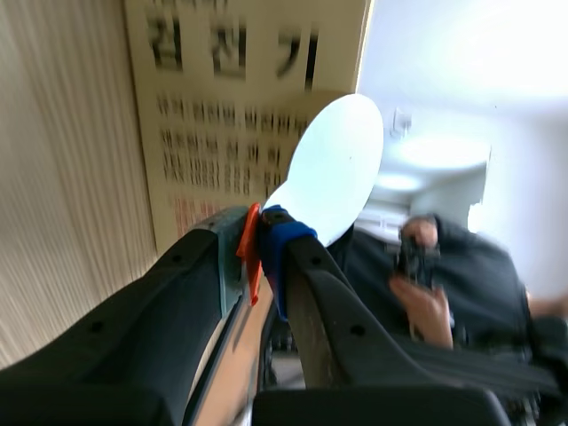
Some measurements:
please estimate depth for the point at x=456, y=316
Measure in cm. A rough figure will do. 93 centimeters.
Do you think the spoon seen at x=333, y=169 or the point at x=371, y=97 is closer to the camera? The spoon seen at x=333, y=169.
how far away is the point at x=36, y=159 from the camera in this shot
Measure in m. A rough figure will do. 0.12 meters.
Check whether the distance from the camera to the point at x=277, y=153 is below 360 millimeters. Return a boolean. True
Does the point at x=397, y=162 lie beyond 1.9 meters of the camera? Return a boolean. True
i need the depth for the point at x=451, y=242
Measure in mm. 1010 millimeters.
